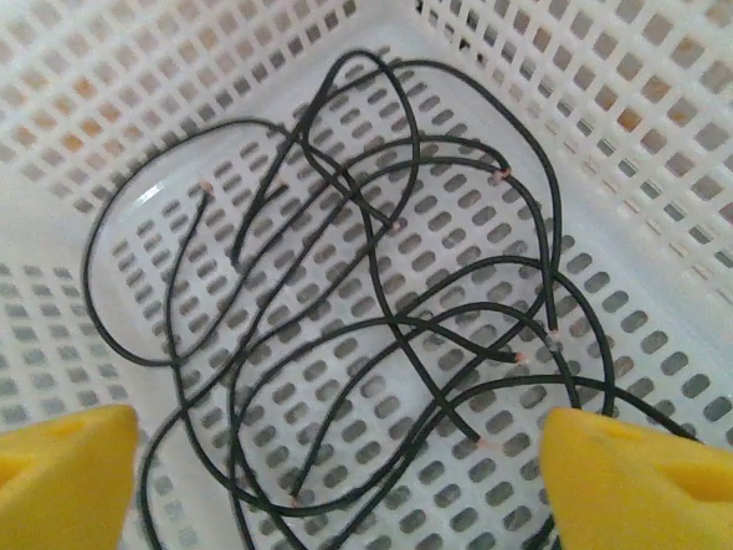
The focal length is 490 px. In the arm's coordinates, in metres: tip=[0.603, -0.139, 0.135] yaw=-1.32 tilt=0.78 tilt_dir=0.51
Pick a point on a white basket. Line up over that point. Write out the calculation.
White basket: pixel (82, 62)
Going straight down, the gripper lands at: (406, 413)
Offset right in the image ≈ -0.110 m
Offset up in the image ≈ 0.129 m
Image right, in the arm's axes = (cos(yaw), sin(yaw)) = (cos(-1.32), sin(-1.32)) = (0.248, -0.969)
Image up, in the arm's axes = (-sin(yaw), cos(yaw)) = (0.969, 0.248)
Move = offset right * image right + offset up * image up = -0.110 * (0.248, -0.969) + 0.129 * (0.969, 0.248) = (0.098, 0.139) m
New position = tip + move = (0.603, -0.139) + (0.098, 0.139) = (0.701, 0.000) m
Length of the move = sqrt(0.098^2 + 0.139^2) = 0.170 m
Lined up to begin with (within 0.02 m)? 0.170 >= 0.02, so no
